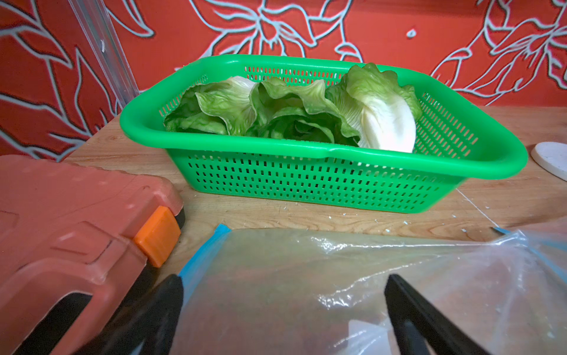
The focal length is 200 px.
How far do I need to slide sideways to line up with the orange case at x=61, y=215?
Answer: left: 16.9 centimeters
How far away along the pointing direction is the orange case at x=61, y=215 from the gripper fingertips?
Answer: about 5.6 centimeters
